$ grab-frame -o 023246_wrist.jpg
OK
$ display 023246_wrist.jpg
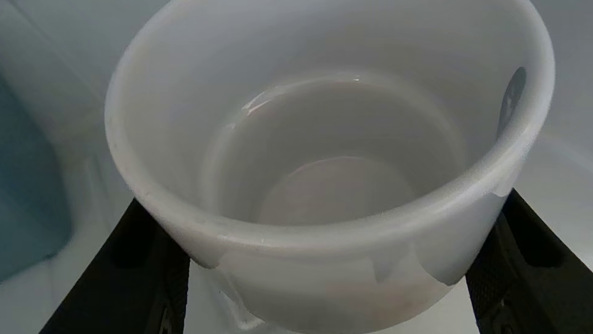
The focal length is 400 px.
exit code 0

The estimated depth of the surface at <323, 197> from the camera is 0.125 m.
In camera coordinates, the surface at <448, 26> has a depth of 0.094 m.
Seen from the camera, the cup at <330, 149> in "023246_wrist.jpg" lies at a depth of 0.130 m.
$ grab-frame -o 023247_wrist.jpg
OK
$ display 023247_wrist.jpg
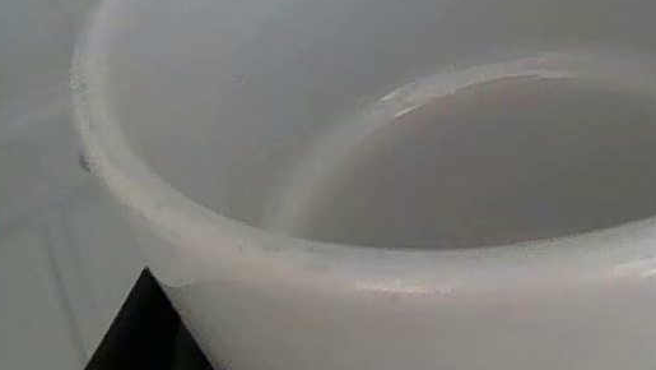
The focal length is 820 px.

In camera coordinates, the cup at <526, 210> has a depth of 0.122 m.
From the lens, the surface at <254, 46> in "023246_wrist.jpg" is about 0.110 m away.
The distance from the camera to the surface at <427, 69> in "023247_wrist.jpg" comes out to 0.124 m.
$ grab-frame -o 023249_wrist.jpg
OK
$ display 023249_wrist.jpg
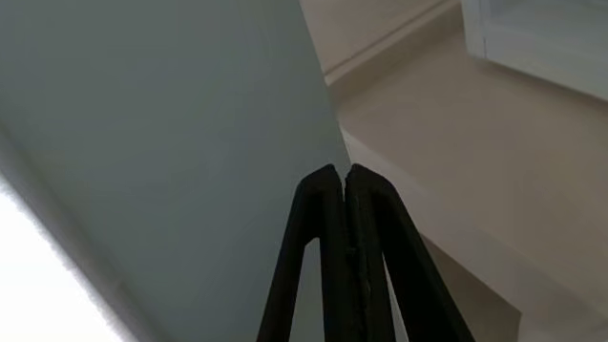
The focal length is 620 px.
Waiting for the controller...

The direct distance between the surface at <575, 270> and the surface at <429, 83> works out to 0.264 m.
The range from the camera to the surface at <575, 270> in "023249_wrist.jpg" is 0.418 m.
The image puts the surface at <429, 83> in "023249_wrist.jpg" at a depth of 0.625 m.
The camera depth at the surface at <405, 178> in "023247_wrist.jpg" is 0.123 m.
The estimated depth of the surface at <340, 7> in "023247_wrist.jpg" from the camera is 0.116 m.
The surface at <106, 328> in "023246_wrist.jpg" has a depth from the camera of 0.063 m.
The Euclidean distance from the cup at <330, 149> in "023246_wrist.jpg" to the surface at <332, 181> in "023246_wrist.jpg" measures 0.010 m.
